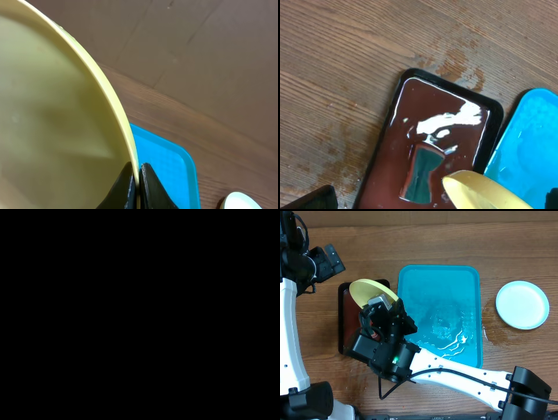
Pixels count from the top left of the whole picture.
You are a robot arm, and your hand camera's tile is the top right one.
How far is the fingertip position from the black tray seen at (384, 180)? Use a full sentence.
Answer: The Euclidean distance from the gripper fingertips to the black tray seen at (384, 180) is 30.0 centimetres.
